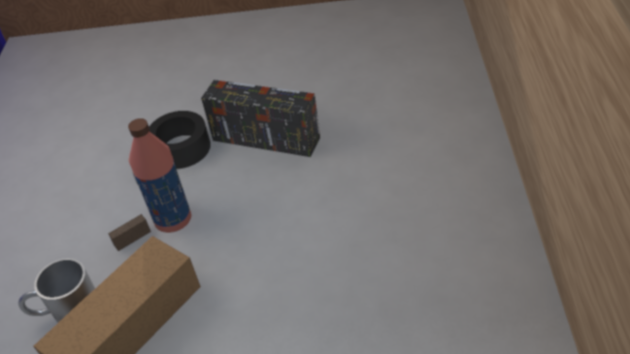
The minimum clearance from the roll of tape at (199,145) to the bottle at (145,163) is 90 millimeters.
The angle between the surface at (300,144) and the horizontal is 90 deg.
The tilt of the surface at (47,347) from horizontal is 1 deg.
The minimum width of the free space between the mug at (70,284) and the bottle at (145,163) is 150 millimeters.
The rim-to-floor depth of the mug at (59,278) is 78 millimeters.
